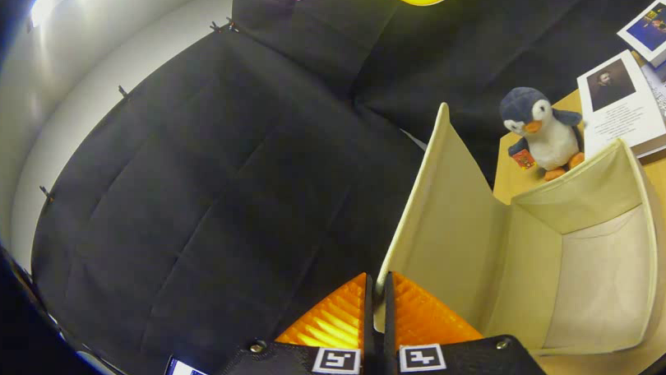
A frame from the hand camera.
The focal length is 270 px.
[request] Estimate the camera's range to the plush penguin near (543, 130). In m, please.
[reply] Approx. 0.376 meters.
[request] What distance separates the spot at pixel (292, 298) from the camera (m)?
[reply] Approx. 0.741 meters.
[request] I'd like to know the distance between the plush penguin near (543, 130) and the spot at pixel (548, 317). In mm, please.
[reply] Approx. 384 millimeters.
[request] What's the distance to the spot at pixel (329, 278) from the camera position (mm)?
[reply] Approx. 794 millimeters.
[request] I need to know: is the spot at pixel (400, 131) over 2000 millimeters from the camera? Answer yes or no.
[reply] No.
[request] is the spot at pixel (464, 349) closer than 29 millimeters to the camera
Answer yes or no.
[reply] No.
